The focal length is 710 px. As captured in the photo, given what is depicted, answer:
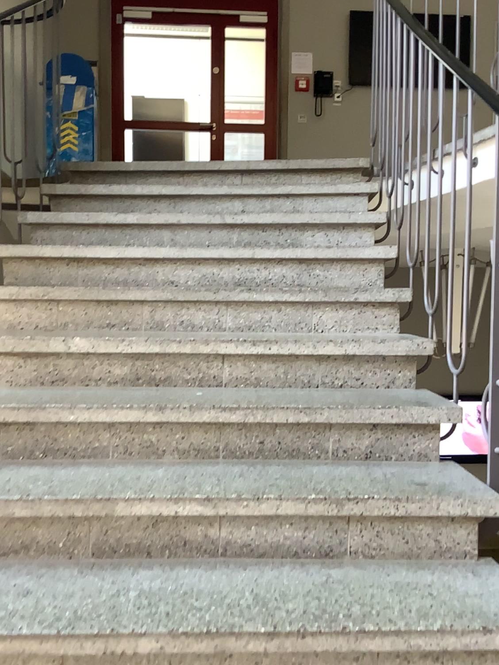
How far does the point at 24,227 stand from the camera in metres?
3.07

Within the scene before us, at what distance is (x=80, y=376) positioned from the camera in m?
2.17

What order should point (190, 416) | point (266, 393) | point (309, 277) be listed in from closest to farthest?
point (190, 416) < point (266, 393) < point (309, 277)

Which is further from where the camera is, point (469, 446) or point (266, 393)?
point (266, 393)

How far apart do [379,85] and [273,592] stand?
89.2 inches

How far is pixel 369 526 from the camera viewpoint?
166cm

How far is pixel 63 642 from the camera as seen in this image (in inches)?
51.3

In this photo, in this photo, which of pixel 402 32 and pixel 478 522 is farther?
pixel 402 32

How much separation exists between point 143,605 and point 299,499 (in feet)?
1.43

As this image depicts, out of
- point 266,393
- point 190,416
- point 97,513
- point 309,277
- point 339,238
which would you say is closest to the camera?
point 97,513

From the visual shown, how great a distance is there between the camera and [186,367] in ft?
7.24

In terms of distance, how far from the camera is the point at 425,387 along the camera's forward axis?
2.15 meters

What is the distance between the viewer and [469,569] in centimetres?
164

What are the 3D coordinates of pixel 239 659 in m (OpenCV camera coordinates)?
(-0.02, 0.64, 1.36)

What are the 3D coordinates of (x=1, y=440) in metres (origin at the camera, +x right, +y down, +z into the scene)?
(-0.69, 0.30, 1.94)

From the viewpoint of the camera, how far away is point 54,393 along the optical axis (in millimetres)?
2053

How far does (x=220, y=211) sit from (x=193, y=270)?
0.48 m

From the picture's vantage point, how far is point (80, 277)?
2823mm

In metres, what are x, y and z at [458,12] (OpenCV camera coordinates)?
(0.92, -1.40, 3.15)

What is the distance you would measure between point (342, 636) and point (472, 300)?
979 mm

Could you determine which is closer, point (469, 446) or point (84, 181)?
point (469, 446)

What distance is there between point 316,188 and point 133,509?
2101mm

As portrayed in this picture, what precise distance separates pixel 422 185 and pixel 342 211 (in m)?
0.78
